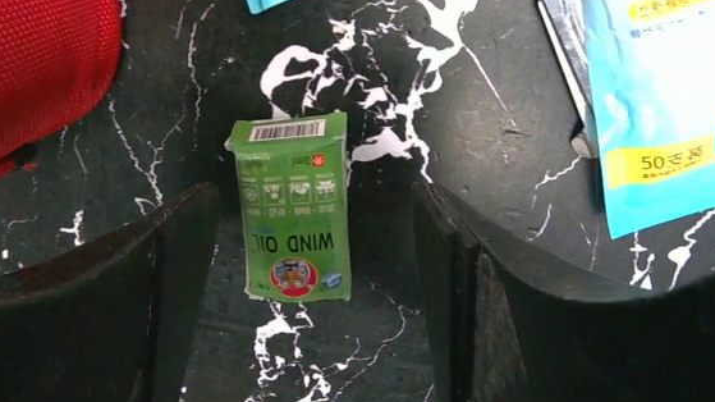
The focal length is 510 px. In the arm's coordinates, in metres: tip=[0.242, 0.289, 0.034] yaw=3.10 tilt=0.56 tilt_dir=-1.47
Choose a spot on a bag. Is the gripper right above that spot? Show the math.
Bag: pixel (27, 40)
Spot straight below the gripper: (315, 192)
Gap right in the image ≈ -0.057 m
Gap up in the image ≈ 0.048 m
Image right, in the arm's axes = (cos(yaw), sin(yaw)) = (cos(3.10), sin(3.10)) = (-0.999, 0.042)
Image up, in the arm's axes = (-sin(yaw), cos(yaw)) = (-0.042, -0.999)
Move = gap right × image right + gap up × image up = -0.057 × (-0.999, 0.042) + 0.048 × (-0.042, -0.999) = (0.055, -0.050) m
New position = tip + move = (0.242, 0.289) + (0.055, -0.050) = (0.297, 0.239) m
Length of the move = √(0.055² + (-0.050)²) = 0.074 m
Lined up (within 0.02 m)? 0.074 ≥ 0.02, so no
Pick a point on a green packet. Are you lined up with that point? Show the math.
Green packet: pixel (292, 161)
Spot straight below the gripper: (315, 192)
Gap right in the image ≈ -0.005 m
Gap up in the image ≈ 0.010 m
Image right, in the arm's axes = (cos(yaw), sin(yaw)) = (cos(3.10), sin(3.10)) = (-0.999, 0.042)
Image up, in the arm's axes = (-sin(yaw), cos(yaw)) = (-0.042, -0.999)
Move = gap right × image right + gap up × image up = -0.005 × (-0.999, 0.042) + 0.010 × (-0.042, -0.999) = (0.005, -0.010) m
New position = tip + move = (0.242, 0.289) + (0.005, -0.010) = (0.247, 0.279) m
Length of the move = √(0.005² + (-0.010)²) = 0.011 m
Lined up (within 0.02 m)? 0.011 < 0.02, so yes
